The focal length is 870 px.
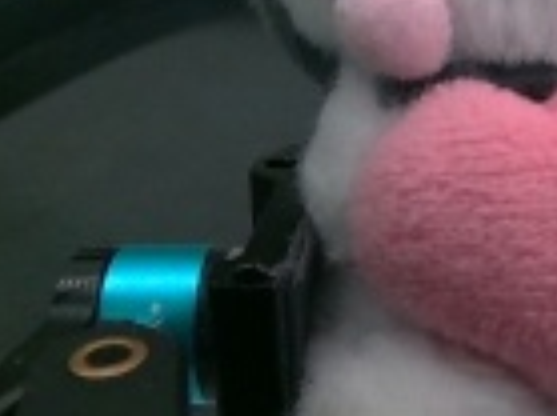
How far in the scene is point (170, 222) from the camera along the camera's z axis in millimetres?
271

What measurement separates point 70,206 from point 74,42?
63 mm

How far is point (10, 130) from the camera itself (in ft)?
0.976

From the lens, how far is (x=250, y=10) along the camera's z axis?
0.306m

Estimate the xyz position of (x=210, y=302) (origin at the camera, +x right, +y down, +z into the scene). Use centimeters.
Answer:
(-0.6, 0.8, 8.1)

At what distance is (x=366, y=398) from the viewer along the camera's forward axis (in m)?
0.073

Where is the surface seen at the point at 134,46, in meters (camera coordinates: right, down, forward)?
(-0.048, -0.056, 0.306)

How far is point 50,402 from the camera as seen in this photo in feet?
0.230

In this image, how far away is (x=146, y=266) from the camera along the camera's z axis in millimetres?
90

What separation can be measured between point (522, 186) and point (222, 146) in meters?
0.221

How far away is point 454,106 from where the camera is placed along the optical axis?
0.225ft

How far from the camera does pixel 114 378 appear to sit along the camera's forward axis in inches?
2.85

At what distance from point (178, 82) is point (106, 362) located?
0.229 m

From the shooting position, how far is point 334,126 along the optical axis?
0.079 m

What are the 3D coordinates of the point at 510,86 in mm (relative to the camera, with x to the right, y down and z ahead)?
(21, -11, 75)

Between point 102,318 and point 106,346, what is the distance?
0.035ft
